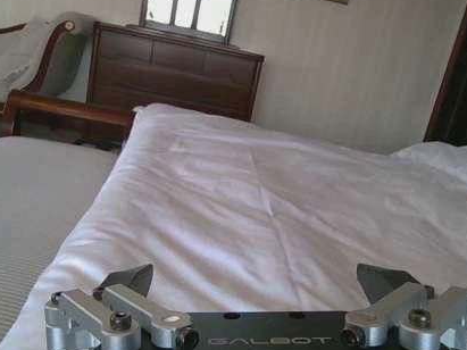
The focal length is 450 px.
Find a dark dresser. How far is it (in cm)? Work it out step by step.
Location: (142, 67)
Edge pixels: (91, 63), (258, 81)
Apparent size = √((258 − 91)² + (81 − 63)²) = 168 px
Real size ≈ 113.4 cm
Depth = focal length × real size / apparent size = 450 × 113.4 / 168 = 303.8 cm
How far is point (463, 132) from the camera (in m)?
3.636
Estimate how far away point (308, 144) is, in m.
1.509
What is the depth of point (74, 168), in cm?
134.2
